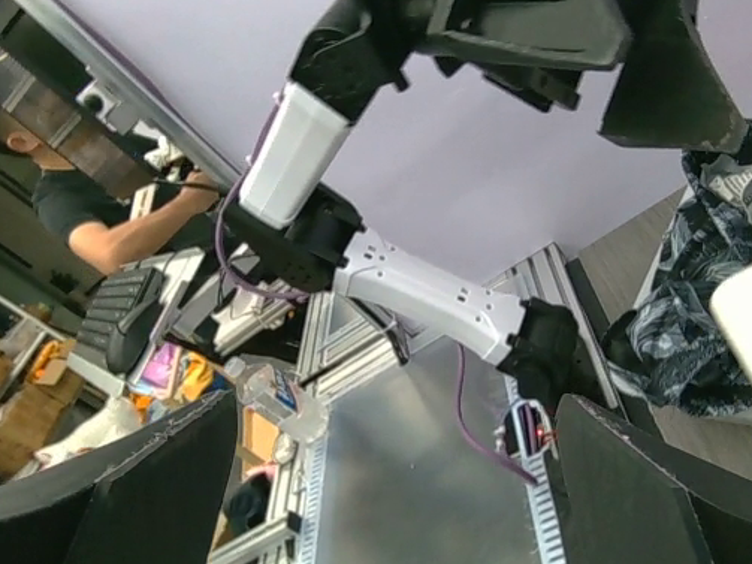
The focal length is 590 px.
Prompt: What is the forward (approach-axis) distance from the jaw tips to the cloth at pixel <667, 350>? In cm, please. Tell me briefly.
Response: About 19.8 cm, forward only.

Prompt: How far must I translate sideways so my jaws align with the cloth at pixel <667, 350>? In cm, please. Tell me briefly.
Response: Probably 20.7 cm to the right.

